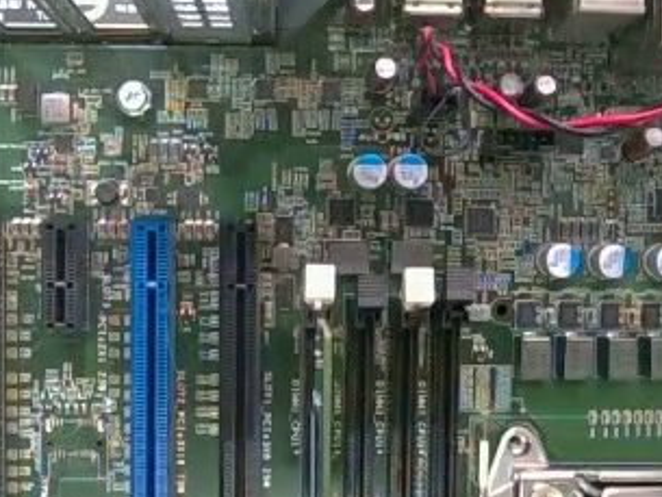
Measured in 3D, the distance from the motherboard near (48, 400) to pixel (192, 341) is 4 cm.
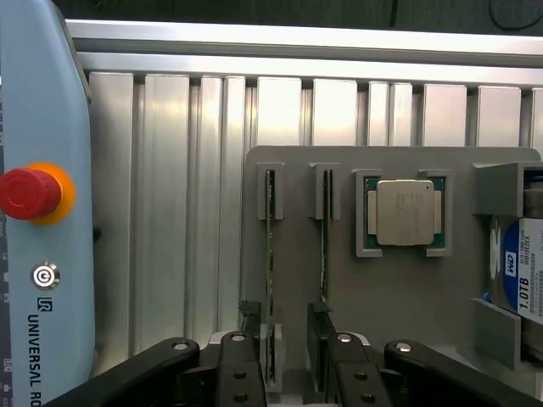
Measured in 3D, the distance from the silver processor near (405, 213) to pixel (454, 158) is 6 cm.
